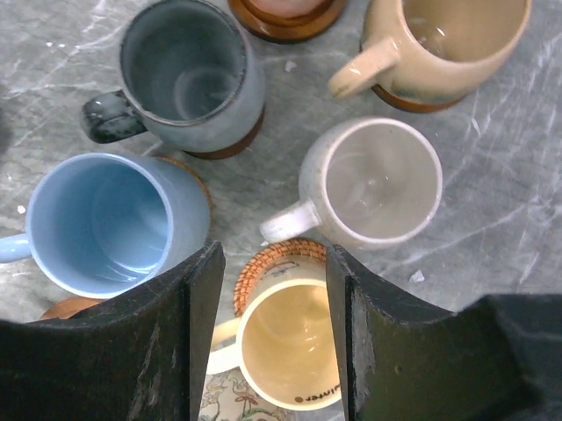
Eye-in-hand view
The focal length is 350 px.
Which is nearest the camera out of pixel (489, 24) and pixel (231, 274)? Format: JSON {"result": "pixel (489, 24)"}
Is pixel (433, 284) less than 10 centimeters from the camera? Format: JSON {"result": false}
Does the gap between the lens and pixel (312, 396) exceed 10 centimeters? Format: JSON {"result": true}
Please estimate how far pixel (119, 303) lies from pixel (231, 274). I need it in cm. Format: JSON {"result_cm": 22.7}
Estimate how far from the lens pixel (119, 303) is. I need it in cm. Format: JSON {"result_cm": 8.2}
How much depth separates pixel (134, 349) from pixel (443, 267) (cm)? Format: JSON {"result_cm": 24.8}
